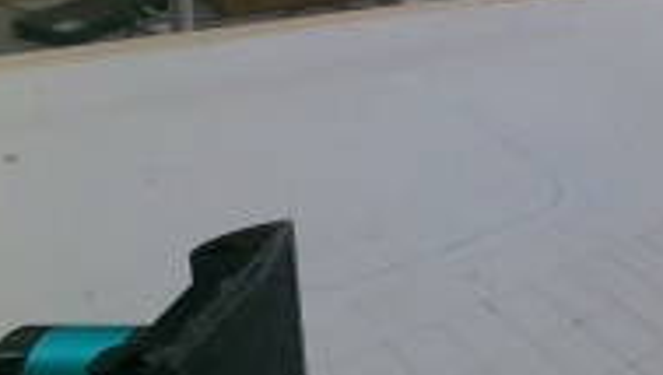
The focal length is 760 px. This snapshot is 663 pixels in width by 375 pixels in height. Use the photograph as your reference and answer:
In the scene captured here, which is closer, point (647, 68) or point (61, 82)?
point (61, 82)

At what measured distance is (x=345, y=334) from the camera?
0.776 feet

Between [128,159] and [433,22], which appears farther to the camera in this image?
[433,22]

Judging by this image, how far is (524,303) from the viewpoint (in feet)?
0.815

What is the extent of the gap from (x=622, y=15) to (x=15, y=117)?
15.60 inches

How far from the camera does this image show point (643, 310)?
0.243 meters

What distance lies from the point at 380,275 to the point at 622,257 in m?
0.092

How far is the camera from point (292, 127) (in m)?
0.362

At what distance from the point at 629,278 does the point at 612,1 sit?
1.205 ft

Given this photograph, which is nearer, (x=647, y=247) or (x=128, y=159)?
(x=647, y=247)

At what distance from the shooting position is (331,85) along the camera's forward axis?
40.3 cm

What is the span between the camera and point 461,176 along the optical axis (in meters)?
0.322

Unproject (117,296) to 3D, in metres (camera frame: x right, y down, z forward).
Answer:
(-0.065, 0.035, 0.256)

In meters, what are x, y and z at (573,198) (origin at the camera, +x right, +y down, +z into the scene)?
(0.101, 0.004, 0.308)

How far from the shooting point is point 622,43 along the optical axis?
1.571 ft

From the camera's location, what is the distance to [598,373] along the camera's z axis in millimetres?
219

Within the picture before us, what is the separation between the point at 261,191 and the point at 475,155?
9.6cm

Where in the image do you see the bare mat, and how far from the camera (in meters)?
(534, 250), 0.276 meters
